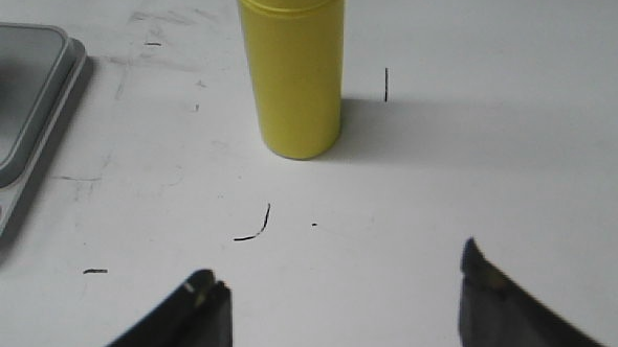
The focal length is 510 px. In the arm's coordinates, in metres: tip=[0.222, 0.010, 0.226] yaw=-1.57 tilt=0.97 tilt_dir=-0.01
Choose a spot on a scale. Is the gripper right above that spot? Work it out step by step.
Scale: at (43, 62)
Going straight down, the gripper lands: below the image
Offset right in the image ≈ -0.220 m
Offset up in the image ≈ 0.249 m
Image right, in the arm's axes = (cos(yaw), sin(yaw)) = (cos(-1.57), sin(-1.57)) = (0.001, -1.000)
Image up, in the arm's axes = (-sin(yaw), cos(yaw)) = (1.000, 0.001)
Move = offset right × image right + offset up × image up = -0.220 × (0.001, -1.000) + 0.249 × (1.000, 0.001) = (0.249, 0.220) m
New position = tip + move = (0.222, 0.010) + (0.249, 0.220) = (0.471, 0.230) m
Distance to move = √(0.249² + 0.220²) = 0.332 m
Lined up (within 0.02 m)? 0.332 ≥ 0.02, so no
